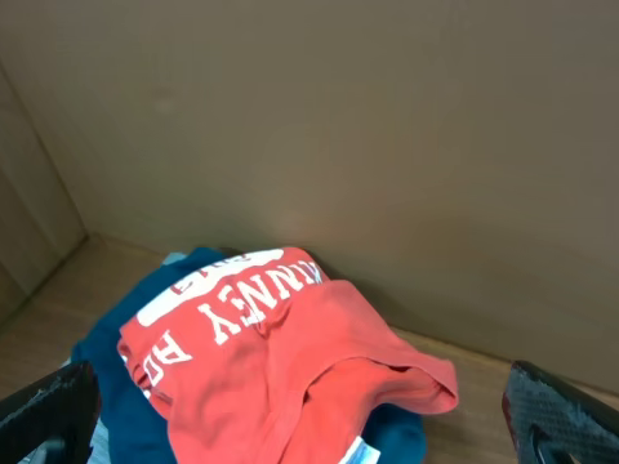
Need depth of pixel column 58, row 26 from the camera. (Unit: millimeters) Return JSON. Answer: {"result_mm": 334}
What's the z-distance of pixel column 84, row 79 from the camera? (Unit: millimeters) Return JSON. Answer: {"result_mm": 366}
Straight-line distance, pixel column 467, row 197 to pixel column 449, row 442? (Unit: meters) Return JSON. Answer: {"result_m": 0.248}
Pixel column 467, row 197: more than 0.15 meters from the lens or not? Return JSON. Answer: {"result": true}
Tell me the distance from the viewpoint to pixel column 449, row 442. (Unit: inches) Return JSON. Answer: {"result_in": 16.1}
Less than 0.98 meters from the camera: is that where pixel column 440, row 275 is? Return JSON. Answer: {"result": true}
